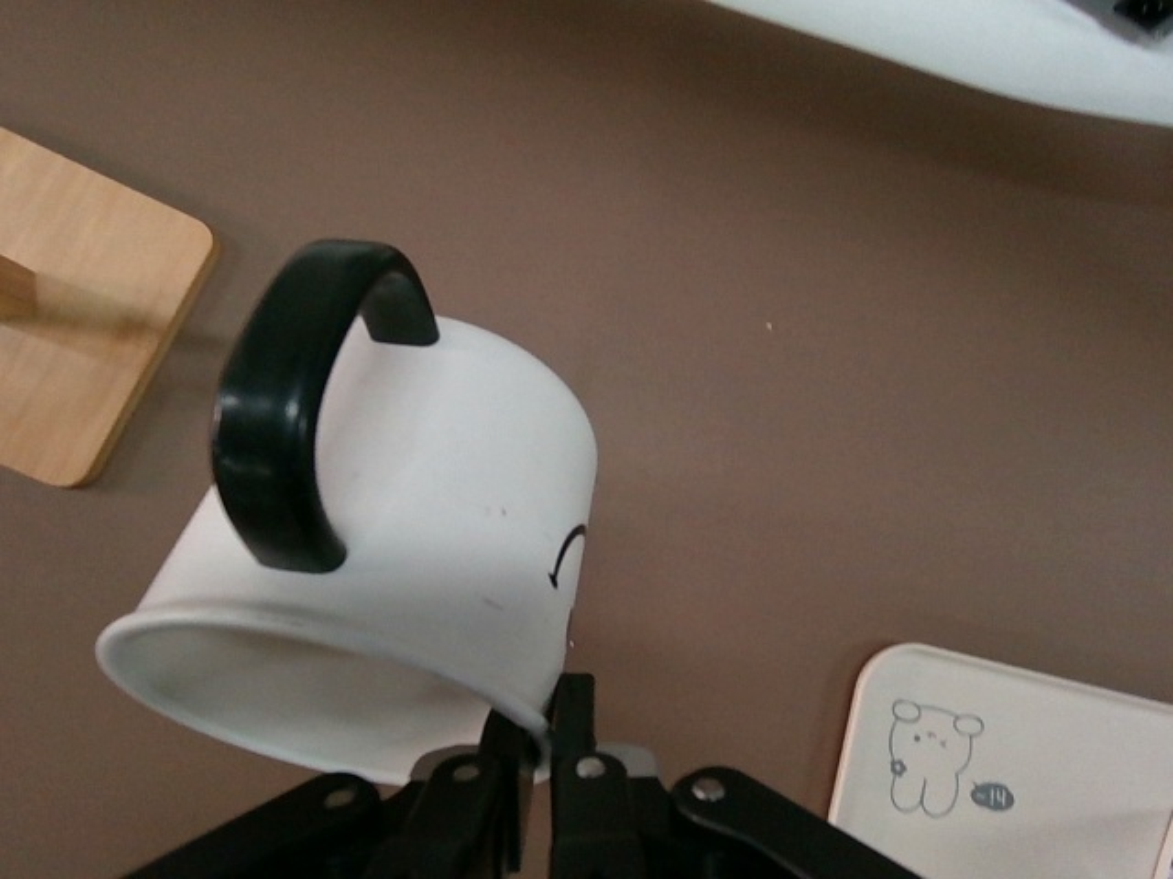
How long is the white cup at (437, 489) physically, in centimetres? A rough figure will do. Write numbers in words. Eleven centimetres.
